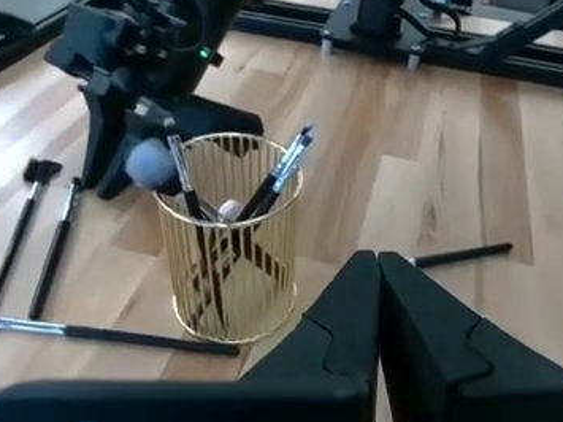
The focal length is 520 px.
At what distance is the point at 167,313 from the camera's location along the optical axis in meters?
0.332

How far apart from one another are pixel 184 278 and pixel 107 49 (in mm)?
173

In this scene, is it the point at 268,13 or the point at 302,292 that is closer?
the point at 302,292

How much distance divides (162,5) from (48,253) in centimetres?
18.5

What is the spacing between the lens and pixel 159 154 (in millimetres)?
254

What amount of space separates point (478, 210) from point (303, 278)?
0.160 meters

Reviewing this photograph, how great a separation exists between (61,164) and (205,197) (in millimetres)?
189

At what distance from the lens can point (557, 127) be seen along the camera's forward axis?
496 mm

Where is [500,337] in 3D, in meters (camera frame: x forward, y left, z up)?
(0.068, -0.030, -0.017)

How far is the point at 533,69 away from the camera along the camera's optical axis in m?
0.558

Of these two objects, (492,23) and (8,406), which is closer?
(8,406)

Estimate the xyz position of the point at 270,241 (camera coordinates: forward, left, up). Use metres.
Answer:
(0.275, 0.005, -0.016)

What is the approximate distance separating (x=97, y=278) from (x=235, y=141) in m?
0.135

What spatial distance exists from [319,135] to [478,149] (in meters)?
0.150

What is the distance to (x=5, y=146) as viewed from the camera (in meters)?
0.455

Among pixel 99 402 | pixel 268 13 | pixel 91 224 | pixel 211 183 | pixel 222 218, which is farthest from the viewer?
pixel 268 13

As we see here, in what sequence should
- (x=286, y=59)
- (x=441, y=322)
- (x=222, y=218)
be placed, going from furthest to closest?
1. (x=286, y=59)
2. (x=222, y=218)
3. (x=441, y=322)

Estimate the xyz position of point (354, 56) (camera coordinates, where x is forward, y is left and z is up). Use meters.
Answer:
(0.601, -0.087, 0.185)

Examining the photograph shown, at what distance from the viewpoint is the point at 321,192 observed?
41.7 cm

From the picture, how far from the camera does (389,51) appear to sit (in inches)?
23.02

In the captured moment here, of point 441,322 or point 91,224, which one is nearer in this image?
point 441,322

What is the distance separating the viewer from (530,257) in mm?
366

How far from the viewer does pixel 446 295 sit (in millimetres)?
82
